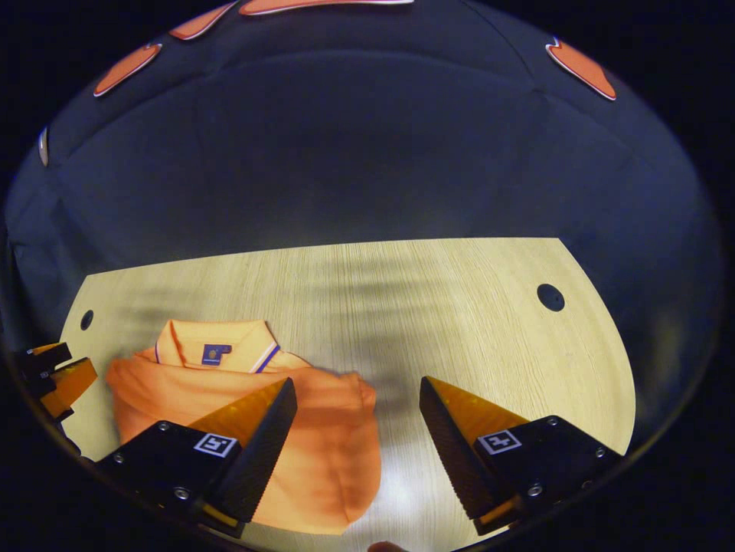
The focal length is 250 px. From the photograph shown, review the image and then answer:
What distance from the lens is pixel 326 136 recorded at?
210 mm

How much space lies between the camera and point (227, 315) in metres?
0.271

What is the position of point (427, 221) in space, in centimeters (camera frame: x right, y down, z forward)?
(8.7, -8.9, 34.1)

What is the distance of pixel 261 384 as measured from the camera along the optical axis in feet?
0.667

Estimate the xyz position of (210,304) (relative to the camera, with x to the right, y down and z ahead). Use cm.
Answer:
(-21.0, 4.3, 28.1)

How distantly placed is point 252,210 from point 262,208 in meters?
0.014

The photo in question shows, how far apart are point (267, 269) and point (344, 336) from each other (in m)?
0.162

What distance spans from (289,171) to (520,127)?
277mm

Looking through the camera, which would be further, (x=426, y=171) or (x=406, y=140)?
(x=426, y=171)

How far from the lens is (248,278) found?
1.039 feet

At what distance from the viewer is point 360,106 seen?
18.1cm

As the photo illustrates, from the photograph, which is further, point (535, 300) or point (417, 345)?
point (535, 300)

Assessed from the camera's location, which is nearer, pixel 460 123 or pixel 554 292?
pixel 460 123

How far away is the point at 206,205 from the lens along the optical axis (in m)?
0.259

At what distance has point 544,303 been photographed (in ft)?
0.945

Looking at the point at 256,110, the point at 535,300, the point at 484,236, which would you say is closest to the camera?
the point at 256,110

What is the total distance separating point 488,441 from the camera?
6.6 cm

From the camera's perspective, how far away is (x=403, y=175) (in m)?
0.265

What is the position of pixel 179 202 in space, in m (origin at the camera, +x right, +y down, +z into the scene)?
(-0.247, -0.114, 0.243)

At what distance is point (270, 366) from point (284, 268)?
6.35 inches

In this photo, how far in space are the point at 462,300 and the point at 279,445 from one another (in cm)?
26.8

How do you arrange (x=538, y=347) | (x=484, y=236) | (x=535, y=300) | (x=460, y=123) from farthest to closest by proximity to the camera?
(x=484, y=236) → (x=535, y=300) → (x=538, y=347) → (x=460, y=123)

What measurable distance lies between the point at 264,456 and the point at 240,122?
294 millimetres
